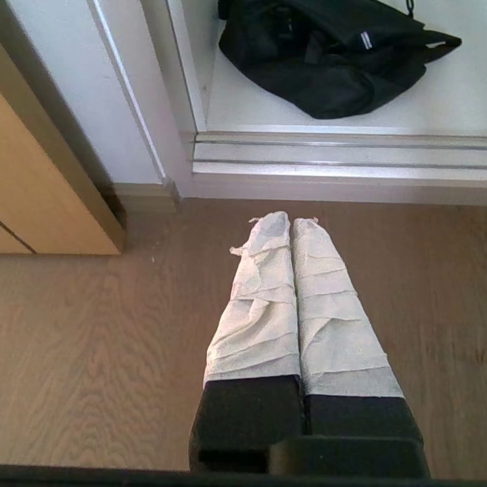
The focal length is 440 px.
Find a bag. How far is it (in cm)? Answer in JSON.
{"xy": [330, 54], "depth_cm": 74.2}
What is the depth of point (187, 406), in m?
0.685
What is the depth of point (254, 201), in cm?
82.5
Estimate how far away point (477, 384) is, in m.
0.671
